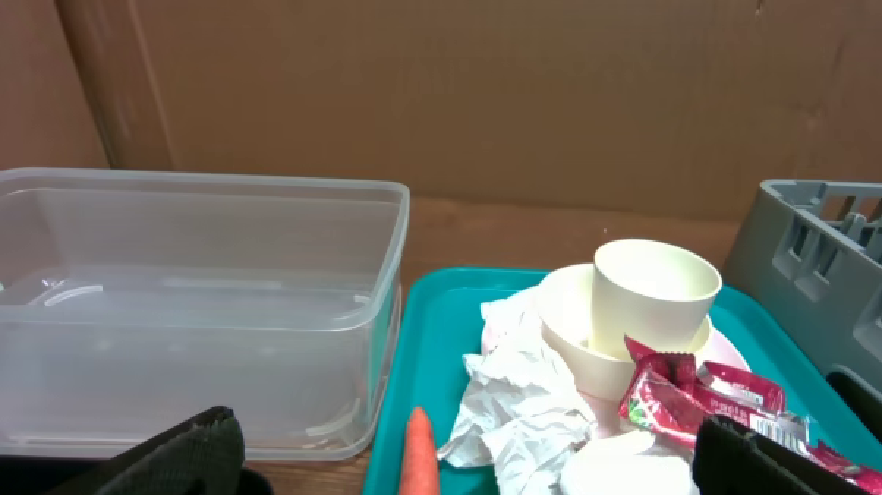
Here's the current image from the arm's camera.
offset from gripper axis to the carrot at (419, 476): 2.6 centimeters to the left; 13.4 centimeters down.
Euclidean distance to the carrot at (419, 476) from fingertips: 17.0 centimeters.
